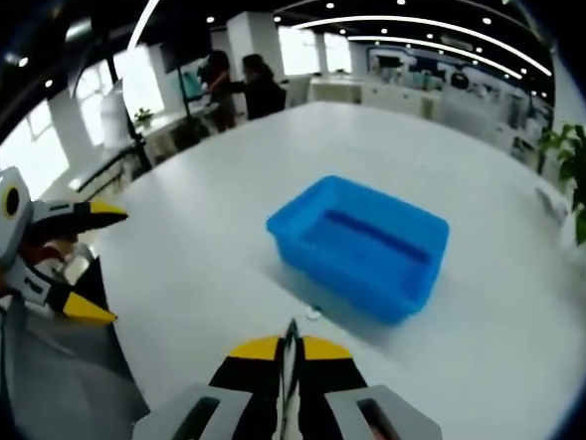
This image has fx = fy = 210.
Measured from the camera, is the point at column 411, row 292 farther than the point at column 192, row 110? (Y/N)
N.
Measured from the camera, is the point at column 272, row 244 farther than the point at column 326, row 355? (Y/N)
Y.
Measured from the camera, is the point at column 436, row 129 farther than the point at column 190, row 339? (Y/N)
Y.
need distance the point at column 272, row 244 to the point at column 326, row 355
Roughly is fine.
Roughly 8 inches.
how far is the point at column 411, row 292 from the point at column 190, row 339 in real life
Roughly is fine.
Roughly 9 inches.
